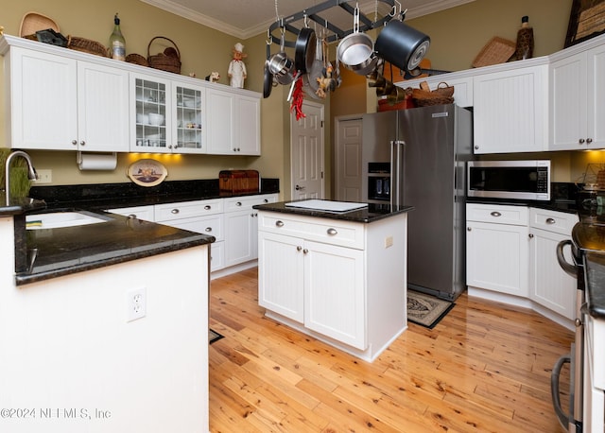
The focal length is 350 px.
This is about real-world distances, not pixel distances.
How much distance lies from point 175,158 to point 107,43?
4.17 feet

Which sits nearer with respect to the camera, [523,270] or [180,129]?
[523,270]

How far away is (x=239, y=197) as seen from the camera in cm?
399

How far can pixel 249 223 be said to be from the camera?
4.13 m

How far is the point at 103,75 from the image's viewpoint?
9.98 ft

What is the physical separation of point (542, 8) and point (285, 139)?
2906 mm

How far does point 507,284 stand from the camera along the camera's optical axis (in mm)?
3000

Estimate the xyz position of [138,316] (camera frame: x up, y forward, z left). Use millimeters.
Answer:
(-355, 1230, 584)

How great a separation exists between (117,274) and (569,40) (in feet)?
12.5

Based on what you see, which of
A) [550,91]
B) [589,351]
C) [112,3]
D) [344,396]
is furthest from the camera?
[112,3]

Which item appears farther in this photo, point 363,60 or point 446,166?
point 446,166

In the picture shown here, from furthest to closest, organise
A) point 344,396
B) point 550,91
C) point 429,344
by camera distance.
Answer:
point 550,91 > point 429,344 > point 344,396

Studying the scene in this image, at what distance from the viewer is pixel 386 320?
233 centimetres

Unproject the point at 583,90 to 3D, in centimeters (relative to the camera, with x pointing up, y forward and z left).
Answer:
(94, 258, -210)

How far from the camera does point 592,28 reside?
107 inches

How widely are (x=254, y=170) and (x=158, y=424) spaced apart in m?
3.56

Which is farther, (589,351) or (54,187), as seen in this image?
(54,187)

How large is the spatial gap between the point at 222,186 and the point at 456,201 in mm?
2686

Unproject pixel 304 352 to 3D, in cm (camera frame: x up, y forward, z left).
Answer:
(-90, 230, -2)

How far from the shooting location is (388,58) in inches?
75.6

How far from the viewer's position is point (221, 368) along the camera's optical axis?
2098mm

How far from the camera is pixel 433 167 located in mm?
3121

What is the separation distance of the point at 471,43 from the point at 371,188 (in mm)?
1890
